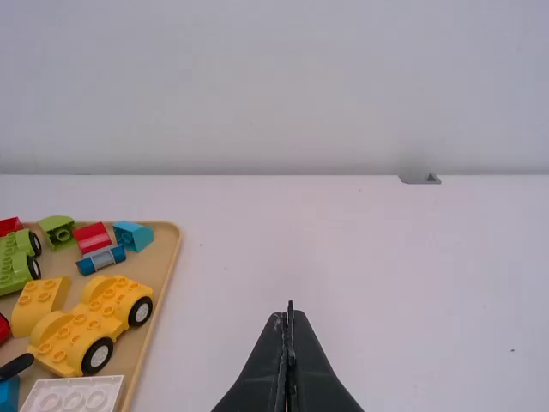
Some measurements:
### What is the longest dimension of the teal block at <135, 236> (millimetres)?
45mm.

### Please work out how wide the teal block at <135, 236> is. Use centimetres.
3.1cm.

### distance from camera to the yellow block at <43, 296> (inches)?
12.1in.

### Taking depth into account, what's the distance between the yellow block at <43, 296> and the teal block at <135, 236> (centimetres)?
10.7cm.

